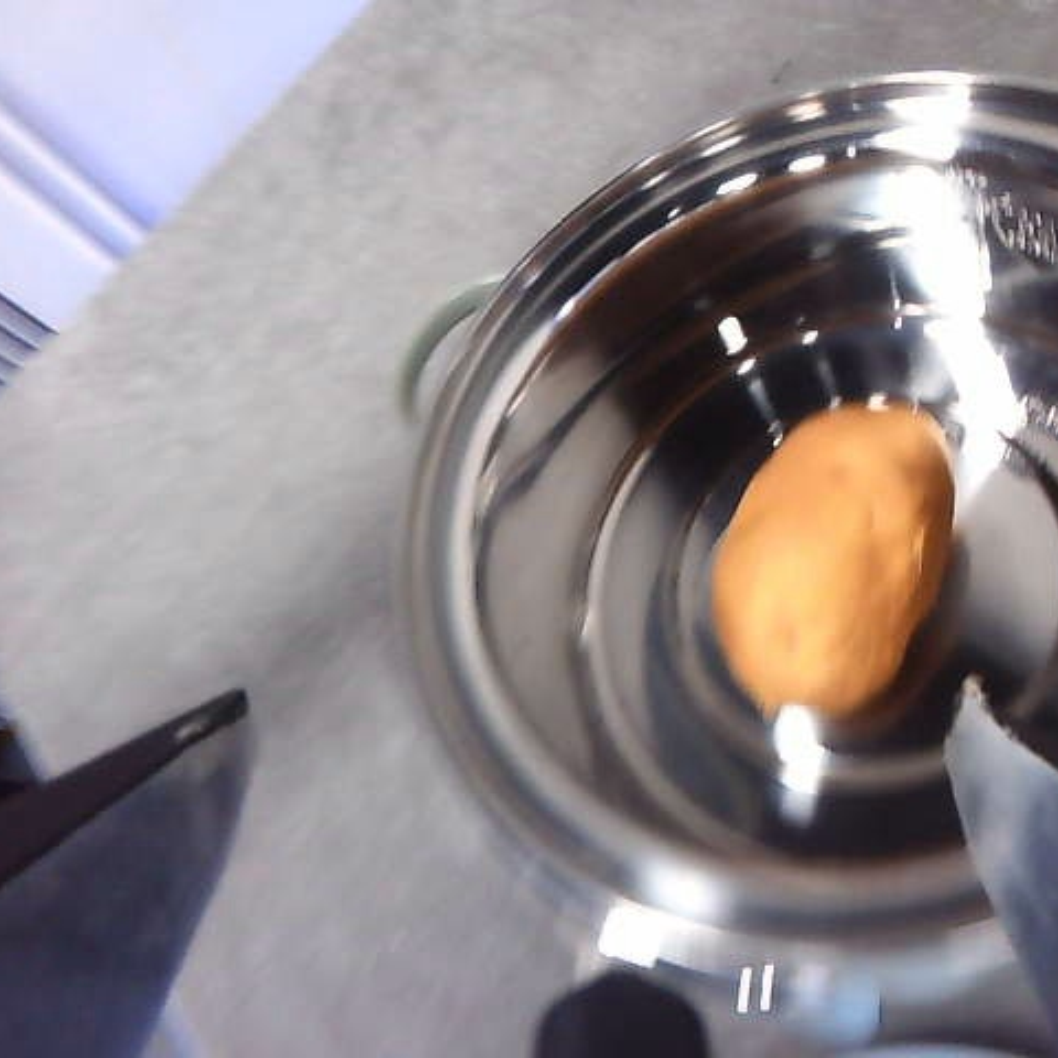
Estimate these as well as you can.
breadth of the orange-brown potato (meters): 0.062
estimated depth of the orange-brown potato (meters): 0.269
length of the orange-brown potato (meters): 0.089
